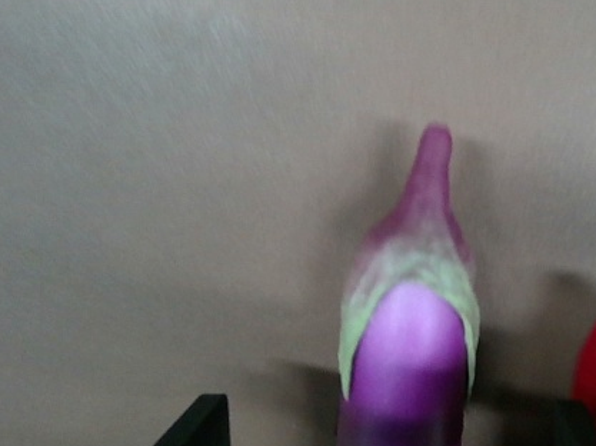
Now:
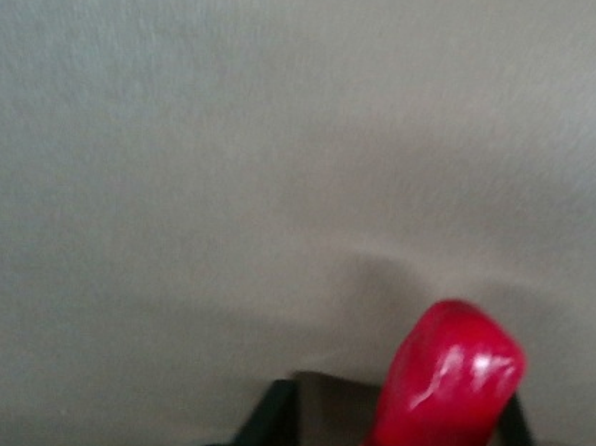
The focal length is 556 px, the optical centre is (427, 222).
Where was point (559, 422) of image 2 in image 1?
out of view
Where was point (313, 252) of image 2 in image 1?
[525, 292]
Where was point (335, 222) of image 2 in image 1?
[546, 266]
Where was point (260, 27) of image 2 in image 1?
[493, 98]
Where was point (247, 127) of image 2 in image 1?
[476, 184]
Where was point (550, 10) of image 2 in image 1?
out of view
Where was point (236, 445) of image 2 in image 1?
on the gripper
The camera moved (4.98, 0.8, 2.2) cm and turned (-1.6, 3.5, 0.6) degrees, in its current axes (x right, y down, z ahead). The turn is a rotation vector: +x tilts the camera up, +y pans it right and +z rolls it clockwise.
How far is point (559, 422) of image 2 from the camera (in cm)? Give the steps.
Match in image 1: out of view, so can't triangulate
Estimated depth ≈ 16.2 cm
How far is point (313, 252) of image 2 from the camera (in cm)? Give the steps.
Match in image 1: (525, 292)
Lens distortion: small
With the camera's turn undone = (525, 292) rotated by (1.6, -3.5, -0.6) degrees = (491, 275)
Disparity in x = 491 - 313 = 178 px
Pixels from centre = 491 - 427 = 64 px
Depth = (focal length * move right - pixels from centre * move ahead) / disparity = (556 * 4.98 - 64 * 2.2) / 178 = (2768.88 - 140.8) / 178 = 2628.08 / 178 = 14.8 cm
